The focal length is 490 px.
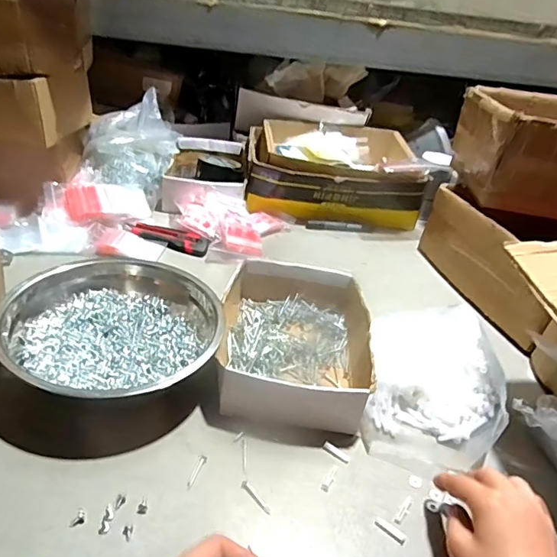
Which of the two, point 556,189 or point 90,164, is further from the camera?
point 90,164

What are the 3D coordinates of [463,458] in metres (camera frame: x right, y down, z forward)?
(0.196, 0.193, 0.518)

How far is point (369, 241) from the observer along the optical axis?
922mm

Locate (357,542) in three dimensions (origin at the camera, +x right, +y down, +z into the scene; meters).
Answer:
(0.071, 0.236, 0.422)

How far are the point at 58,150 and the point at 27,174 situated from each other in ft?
0.213

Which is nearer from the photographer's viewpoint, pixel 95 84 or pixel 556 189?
pixel 556 189

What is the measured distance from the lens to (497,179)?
75.5cm

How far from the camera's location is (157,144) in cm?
93.4

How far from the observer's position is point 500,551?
0.347 metres

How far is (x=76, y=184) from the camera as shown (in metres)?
0.826

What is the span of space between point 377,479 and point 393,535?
0.190 feet

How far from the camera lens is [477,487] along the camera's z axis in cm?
39.3

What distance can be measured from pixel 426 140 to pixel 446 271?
39.4 centimetres

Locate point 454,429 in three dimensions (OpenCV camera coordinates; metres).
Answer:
(0.195, 0.169, 0.542)

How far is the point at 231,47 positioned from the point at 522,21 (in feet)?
1.778

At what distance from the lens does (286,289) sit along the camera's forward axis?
0.694 metres

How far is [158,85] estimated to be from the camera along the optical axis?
1062mm

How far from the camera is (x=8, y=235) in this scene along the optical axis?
72.7 centimetres

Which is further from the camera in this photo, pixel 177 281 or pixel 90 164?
pixel 90 164

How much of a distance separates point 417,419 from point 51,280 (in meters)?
0.462

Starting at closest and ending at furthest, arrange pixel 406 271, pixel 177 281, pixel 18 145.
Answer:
1. pixel 177 281
2. pixel 18 145
3. pixel 406 271

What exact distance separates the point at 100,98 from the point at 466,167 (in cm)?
73.9

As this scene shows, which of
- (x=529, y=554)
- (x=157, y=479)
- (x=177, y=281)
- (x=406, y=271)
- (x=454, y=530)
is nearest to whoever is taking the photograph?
(x=529, y=554)
